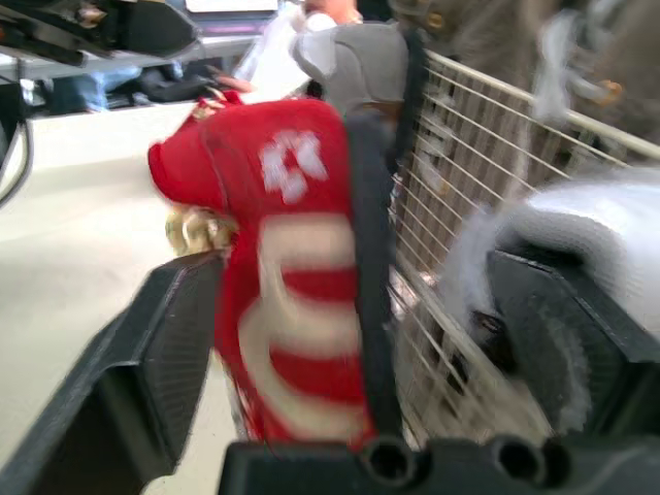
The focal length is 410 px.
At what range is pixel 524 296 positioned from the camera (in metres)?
0.09

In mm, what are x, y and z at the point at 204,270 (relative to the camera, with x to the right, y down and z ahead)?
(-29, 6, 94)

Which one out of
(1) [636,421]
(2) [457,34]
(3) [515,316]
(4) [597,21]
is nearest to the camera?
(1) [636,421]

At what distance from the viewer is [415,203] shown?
0.26 metres

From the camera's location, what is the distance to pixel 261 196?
0.11 meters

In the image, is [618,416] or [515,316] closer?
[618,416]

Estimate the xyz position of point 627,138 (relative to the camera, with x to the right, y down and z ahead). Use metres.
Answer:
(0.090, -0.032, 0.120)

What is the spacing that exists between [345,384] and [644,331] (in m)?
0.07

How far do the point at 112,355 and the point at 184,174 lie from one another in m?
0.07

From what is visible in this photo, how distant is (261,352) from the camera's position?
0.12m

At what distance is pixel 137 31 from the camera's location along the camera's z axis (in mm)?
198

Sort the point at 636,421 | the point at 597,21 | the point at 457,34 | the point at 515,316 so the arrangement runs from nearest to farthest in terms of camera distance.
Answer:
the point at 636,421, the point at 515,316, the point at 597,21, the point at 457,34

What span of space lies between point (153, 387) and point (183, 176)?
0.228ft

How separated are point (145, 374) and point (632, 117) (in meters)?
0.15

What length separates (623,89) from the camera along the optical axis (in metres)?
0.12

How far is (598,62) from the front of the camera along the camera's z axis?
12.4 centimetres

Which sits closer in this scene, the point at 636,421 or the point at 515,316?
the point at 636,421

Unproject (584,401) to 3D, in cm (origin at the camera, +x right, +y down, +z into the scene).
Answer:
(4.3, 2.6, 6.7)

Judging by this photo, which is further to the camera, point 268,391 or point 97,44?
point 97,44

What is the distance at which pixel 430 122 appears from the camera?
220 mm

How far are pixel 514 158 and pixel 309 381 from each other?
13.6cm

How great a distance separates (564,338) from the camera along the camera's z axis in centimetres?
7.1
